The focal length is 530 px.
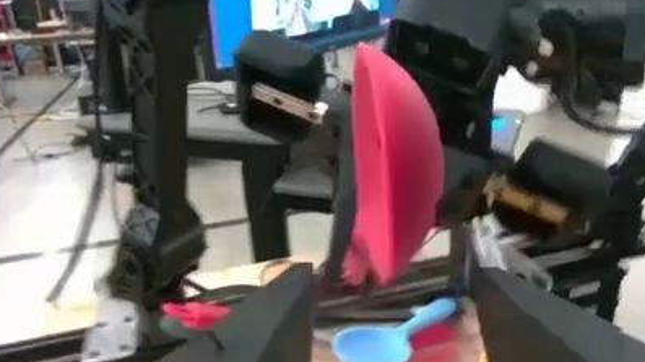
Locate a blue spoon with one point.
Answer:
(390, 340)

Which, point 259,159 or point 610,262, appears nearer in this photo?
point 610,262

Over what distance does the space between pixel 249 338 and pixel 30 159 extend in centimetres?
436.8

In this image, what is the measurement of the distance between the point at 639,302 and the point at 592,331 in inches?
88.86

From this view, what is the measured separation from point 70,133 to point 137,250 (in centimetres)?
397.5

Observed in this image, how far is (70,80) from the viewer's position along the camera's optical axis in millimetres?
4464

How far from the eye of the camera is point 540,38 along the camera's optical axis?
0.306m

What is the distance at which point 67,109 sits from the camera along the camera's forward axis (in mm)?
4285

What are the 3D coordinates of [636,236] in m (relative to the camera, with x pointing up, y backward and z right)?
(-0.074, -0.684, 0.423)

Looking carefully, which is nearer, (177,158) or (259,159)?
(177,158)

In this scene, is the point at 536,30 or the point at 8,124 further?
the point at 8,124

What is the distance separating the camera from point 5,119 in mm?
4335

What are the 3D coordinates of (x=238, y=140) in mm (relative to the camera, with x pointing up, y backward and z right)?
(66, -869, -137)

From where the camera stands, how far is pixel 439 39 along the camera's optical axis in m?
0.294

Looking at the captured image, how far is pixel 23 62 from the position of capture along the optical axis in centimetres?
431.7

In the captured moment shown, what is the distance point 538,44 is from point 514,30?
0.017 meters

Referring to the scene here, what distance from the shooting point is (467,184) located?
0.841 feet

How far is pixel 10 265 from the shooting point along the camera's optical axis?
8.670 feet
